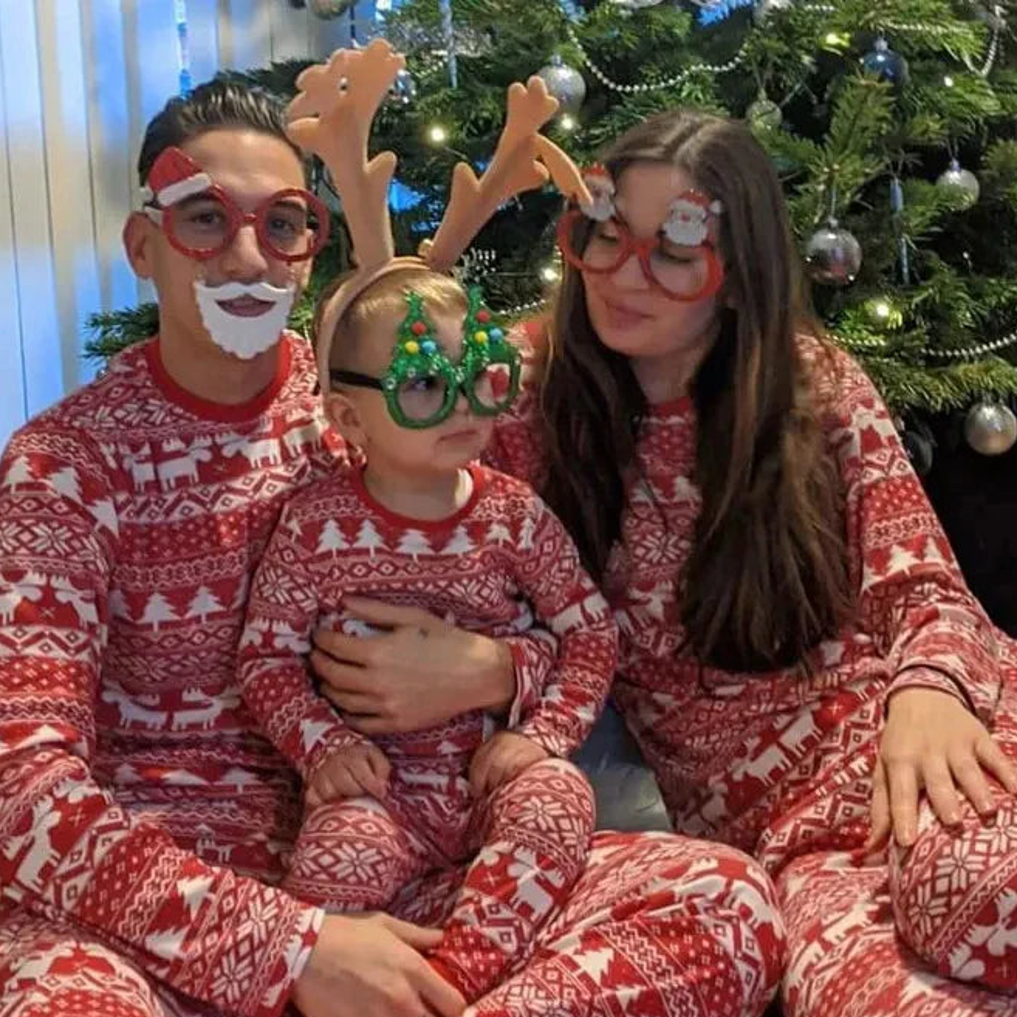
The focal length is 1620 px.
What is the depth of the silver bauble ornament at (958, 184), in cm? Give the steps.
Endpoints: (942, 172), (977, 201)
Physical size ≈ 6.1 cm
Size in the image = √((977 − 942)² + (201 − 172)²) = 45 px
Distance = focal length × physical size ÷ size in the image = 1620 × 6.1 ÷ 45 = 219.6 cm
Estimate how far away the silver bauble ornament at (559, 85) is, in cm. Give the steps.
Endpoints: (549, 61), (579, 108)
Physical size ≈ 7.2 cm
Size in the image = √((579 − 549)² + (108 − 61)²) = 56 px
Distance = focal length × physical size ÷ size in the image = 1620 × 7.2 ÷ 56 = 208.3 cm
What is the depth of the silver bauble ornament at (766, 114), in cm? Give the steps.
Endpoints: (751, 103), (777, 128)
Physical size ≈ 4.9 cm
Size in the image = √((777 − 751)² + (128 − 103)²) = 36 px
Distance = focal length × physical size ÷ size in the image = 1620 × 4.9 ÷ 36 = 220.5 cm
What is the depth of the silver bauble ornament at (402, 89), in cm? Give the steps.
Endpoints: (403, 68), (403, 106)
Physical size ≈ 5.3 cm
Size in the image = 106 − 68 = 38 px
Distance = focal length × physical size ÷ size in the image = 1620 × 5.3 ÷ 38 = 225.9 cm
